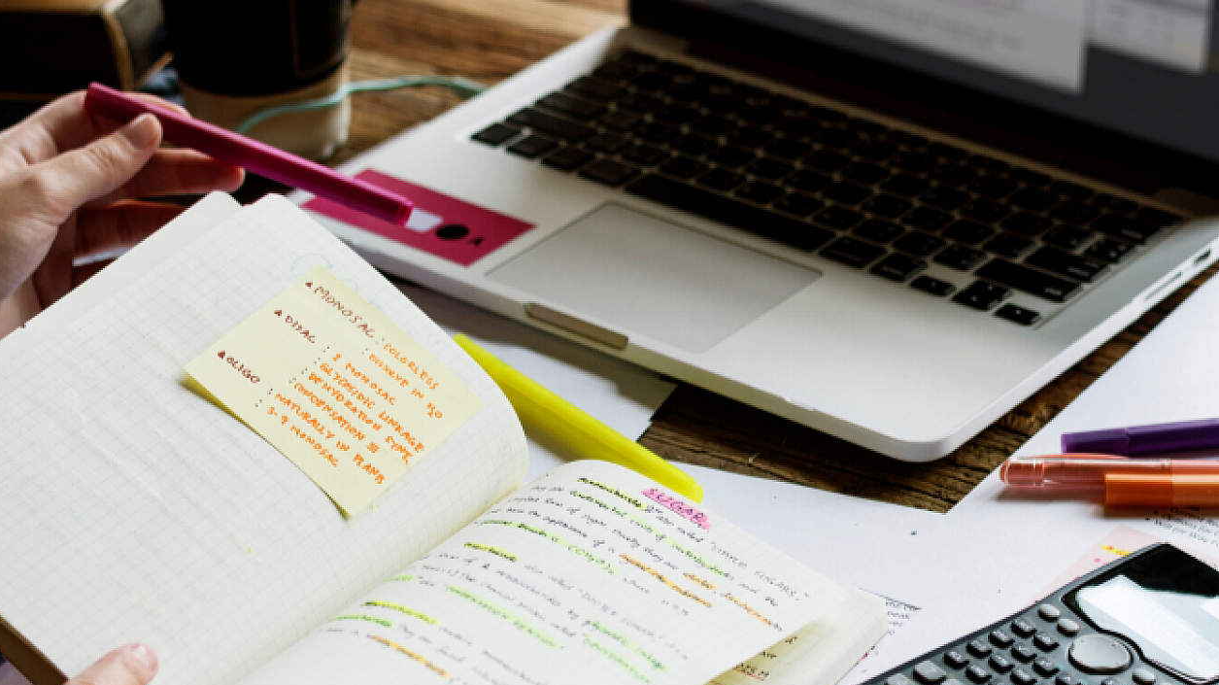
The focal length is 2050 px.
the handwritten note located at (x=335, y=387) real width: 75mm
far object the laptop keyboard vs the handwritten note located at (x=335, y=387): The laptop keyboard
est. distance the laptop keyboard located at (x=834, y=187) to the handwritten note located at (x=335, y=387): 285mm
